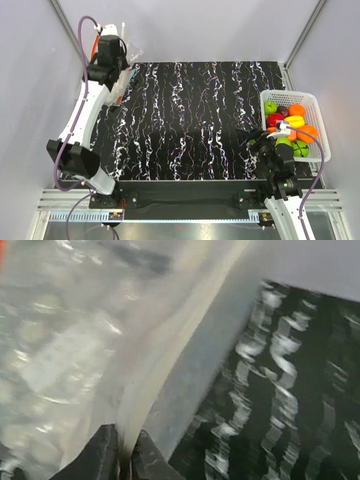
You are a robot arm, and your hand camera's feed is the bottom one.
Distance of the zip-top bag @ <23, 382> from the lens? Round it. Around 49 centimetres.
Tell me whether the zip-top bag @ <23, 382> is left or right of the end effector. Left.
